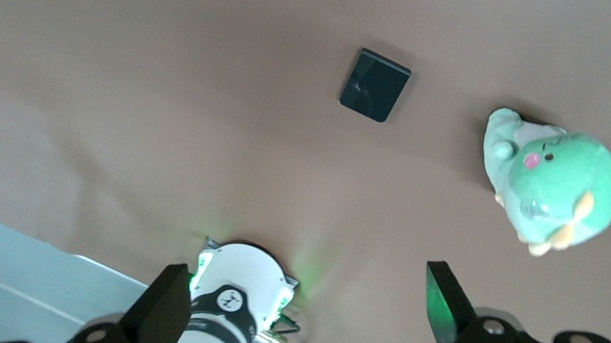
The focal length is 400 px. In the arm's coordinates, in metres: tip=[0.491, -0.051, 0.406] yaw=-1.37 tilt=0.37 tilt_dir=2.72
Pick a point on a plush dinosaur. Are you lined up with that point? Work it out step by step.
Plush dinosaur: pixel (555, 179)
Spot straight below the gripper: (391, 47)
Gap right in the image ≈ 0.175 m
Gap up in the image ≈ -0.084 m
Image right, in the arm's axes = (cos(yaw), sin(yaw)) = (cos(-1.37), sin(-1.37)) = (0.199, -0.980)
Image up, in the arm's axes = (-sin(yaw), cos(yaw)) = (0.980, 0.199)
Move = gap right · image right + gap up · image up = 0.175 · (0.199, -0.980) + (-0.084) · (0.980, 0.199) = (-0.047, -0.188) m
Target = tip + move = (0.491, -0.051) + (-0.047, -0.188) = (0.444, -0.239) m
Length of the move = √((-0.047)² + (-0.188)²) = 0.194 m
Lined up (within 0.02 m)? 0.194 ≥ 0.02, so no
